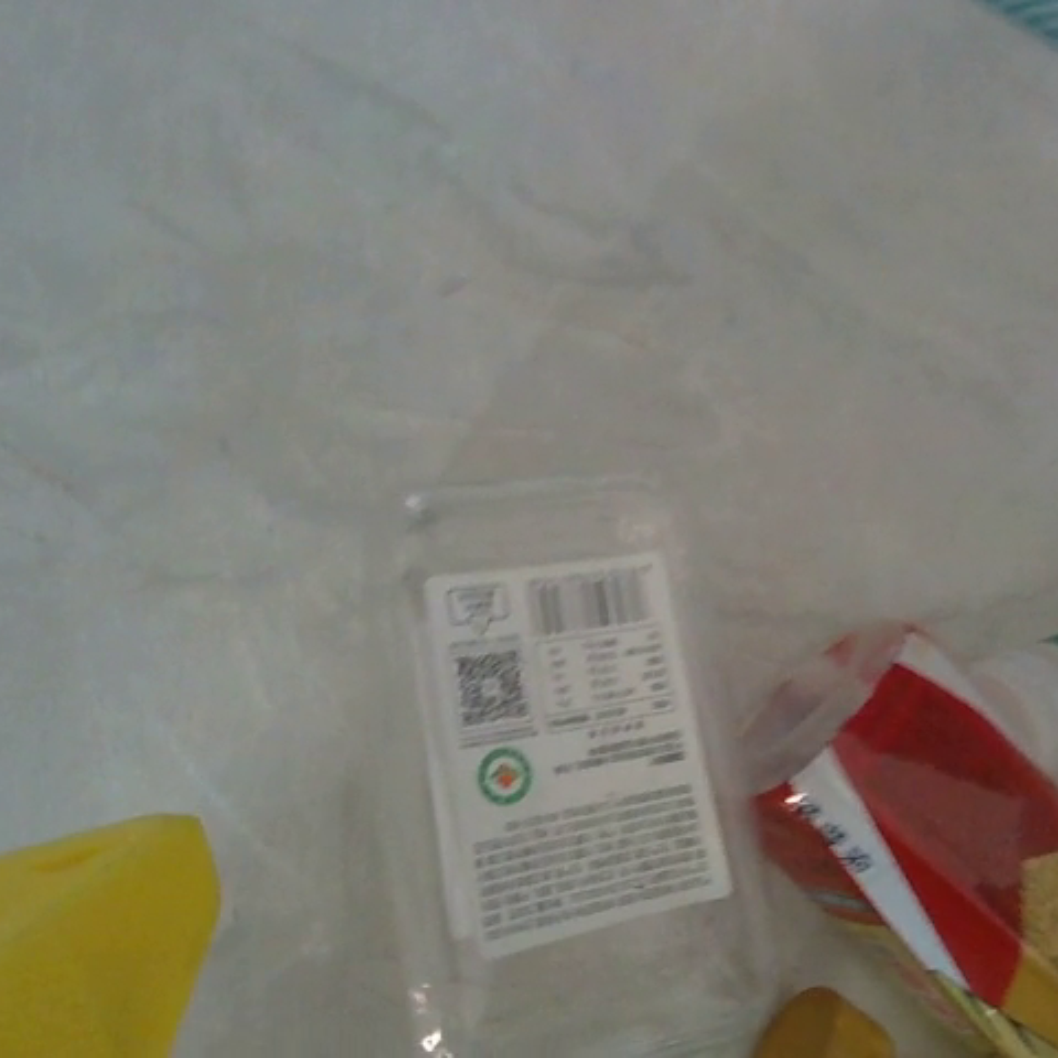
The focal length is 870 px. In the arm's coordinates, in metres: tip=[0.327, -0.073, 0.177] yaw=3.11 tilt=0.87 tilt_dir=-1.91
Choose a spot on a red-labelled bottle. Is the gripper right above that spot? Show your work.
Red-labelled bottle: at (940, 827)
Spot straight below the gripper: (477, 857)
Gap right in the picture ≈ 0.109 m
Gap up in the picture ≈ 0.006 m
Picture right, in the arm's axes = (cos(yaw), sin(yaw)) = (cos(3.11), sin(3.11)) = (-1.000, 0.032)
Picture up, in the arm's axes = (-sin(yaw), cos(yaw)) = (-0.032, -1.000)
Move = gap right * picture right + gap up * picture up = 0.109 * (-1.000, 0.032) + 0.006 * (-0.032, -1.000) = (-0.109, -0.003) m
Target = tip + move = (0.327, -0.073) + (-0.109, -0.003) = (0.218, -0.076) m
Length of the move = sqrt((-0.109)^2 + (-0.003)^2) = 0.109 m
Lined up (within 0.02 m)? 0.109 >= 0.02, so no
